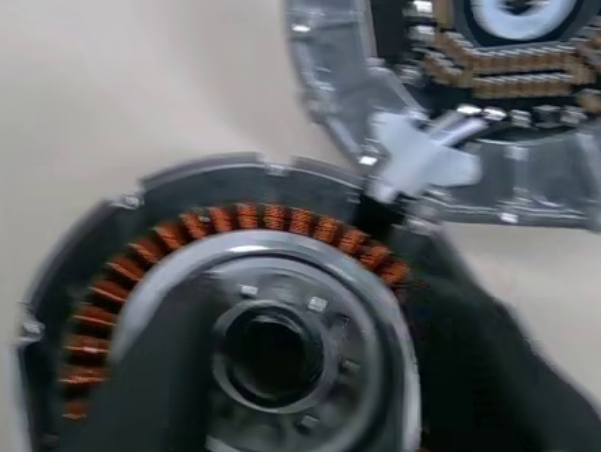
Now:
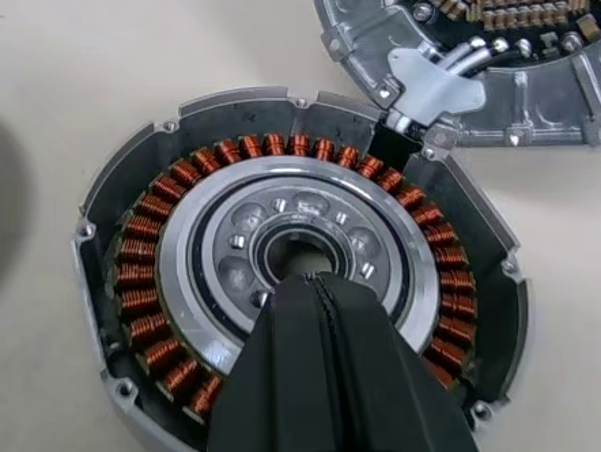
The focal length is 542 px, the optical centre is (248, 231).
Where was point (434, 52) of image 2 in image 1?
[419, 118]
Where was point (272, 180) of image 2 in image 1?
[242, 260]
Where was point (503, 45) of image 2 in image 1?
[496, 115]
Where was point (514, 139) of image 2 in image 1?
[509, 218]
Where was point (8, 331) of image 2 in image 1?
out of view
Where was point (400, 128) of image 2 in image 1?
[384, 198]
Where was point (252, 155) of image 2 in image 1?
[220, 230]
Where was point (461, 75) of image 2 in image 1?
[450, 146]
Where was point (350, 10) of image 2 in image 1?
[329, 69]
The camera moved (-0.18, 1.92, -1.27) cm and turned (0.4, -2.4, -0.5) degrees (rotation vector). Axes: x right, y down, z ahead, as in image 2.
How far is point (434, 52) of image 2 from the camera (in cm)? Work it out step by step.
Same point in image 1: (419, 118)
Lens distortion: small
Corrected for the turn = (419, 118) rotated by (-0.4, 2.4, 0.5) degrees = (445, 122)
Shift in y = 122 - 52 = 70 px
Pixels from centre = 122 - 231 = -109 px
Depth = (focal length * move down - pixels from centre * move ahead) / shift = (542 * 1.92 - (-109) * (-1.27)) / 70 = (1040.64 - 138.43) / 70 = 902.21 / 70 = 12.9 cm
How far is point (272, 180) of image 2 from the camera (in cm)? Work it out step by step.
Same point in image 1: (242, 260)
Lens distortion: small
Corrected for the turn = (242, 260) rotated by (-0.4, 2.4, 0.5) degrees = (264, 264)
Shift in y = 264 - 180 = 84 px
Pixels from centre = 264 - 231 = 33 px
Depth = (focal length * move down - pixels from centre * move ahead) / shift = (542 * 1.92 - 33 * (-1.27)) / 84 = (1040.64 - (-41.91)) / 84 = 1082.55 / 84 = 12.9 cm
